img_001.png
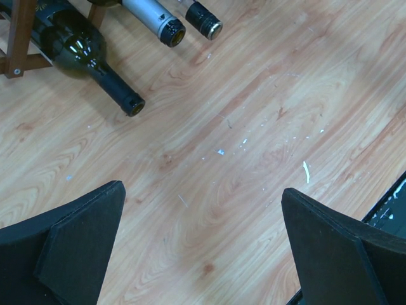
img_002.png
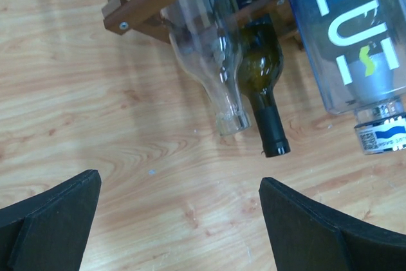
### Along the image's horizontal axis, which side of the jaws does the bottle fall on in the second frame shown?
Right.

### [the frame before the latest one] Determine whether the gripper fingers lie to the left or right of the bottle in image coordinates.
Right.

